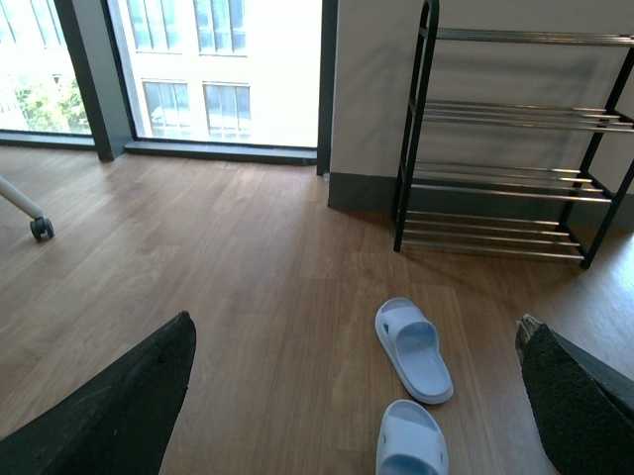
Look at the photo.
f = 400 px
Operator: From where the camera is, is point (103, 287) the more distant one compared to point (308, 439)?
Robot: Yes.
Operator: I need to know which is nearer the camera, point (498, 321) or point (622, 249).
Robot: Point (498, 321).
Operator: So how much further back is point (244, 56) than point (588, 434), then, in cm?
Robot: About 162.9 cm.
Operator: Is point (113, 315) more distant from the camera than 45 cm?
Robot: Yes.
